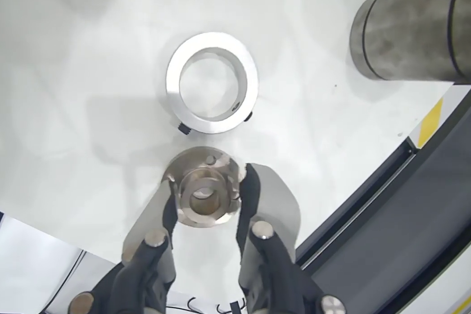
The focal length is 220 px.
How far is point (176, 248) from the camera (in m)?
0.168
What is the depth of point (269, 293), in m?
0.069
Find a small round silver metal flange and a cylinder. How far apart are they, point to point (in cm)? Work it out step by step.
Small round silver metal flange: pixel (222, 44), depth ≈ 10.3 cm
Cylinder: pixel (404, 29), depth ≈ 8.7 cm
Difference in the image plane ≈ 8.2 cm
Depth difference = 10.3 − 8.7 = 1.6 cm
Straight-line distance = √(difference in the image plane² + depth difference²) = √(8.2² + 1.6²) = 8.4 cm
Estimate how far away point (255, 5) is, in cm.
10.8
